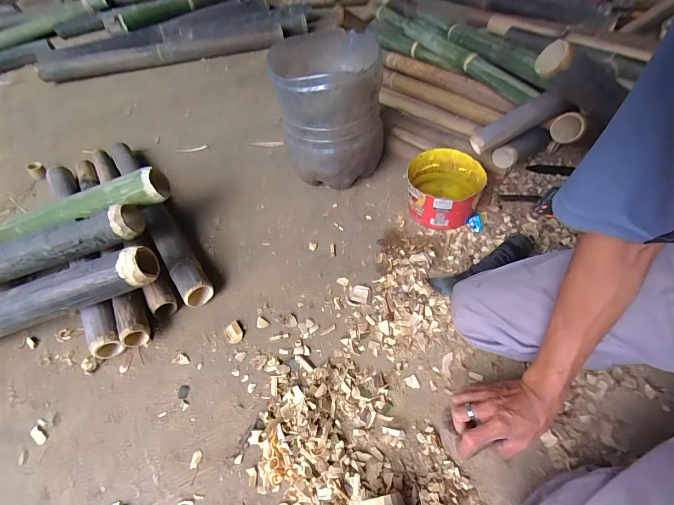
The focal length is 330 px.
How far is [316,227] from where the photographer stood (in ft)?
2.404

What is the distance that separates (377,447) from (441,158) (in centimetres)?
56.2

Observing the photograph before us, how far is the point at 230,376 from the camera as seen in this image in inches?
21.58

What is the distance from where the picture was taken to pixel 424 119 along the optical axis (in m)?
0.851

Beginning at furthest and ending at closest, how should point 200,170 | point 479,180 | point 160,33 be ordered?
point 160,33 > point 200,170 > point 479,180

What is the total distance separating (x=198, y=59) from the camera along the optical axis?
51.09 inches

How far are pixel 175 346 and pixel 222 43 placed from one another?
1.223 m

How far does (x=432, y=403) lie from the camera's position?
1.634 feet

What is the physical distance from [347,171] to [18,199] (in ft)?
2.930

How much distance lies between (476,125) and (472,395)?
0.646m

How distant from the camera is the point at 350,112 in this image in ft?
2.033

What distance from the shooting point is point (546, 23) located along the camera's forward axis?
39.52 inches

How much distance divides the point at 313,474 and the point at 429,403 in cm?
19.6

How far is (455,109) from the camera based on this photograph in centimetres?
83.7

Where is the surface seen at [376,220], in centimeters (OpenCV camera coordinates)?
(8.7, -7.2, 72.6)

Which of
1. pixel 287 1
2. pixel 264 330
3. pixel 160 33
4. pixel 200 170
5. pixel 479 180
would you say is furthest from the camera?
pixel 287 1

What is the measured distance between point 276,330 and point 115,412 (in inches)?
10.97

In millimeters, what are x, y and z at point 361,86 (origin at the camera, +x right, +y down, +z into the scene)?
(44, -299, 586)

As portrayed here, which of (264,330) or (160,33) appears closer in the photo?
(264,330)

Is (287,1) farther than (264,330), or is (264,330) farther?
(287,1)

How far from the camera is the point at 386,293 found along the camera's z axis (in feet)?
2.026

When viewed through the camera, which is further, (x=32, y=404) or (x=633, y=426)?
(x=32, y=404)

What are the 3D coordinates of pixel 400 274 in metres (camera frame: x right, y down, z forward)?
(0.124, 0.043, 0.635)
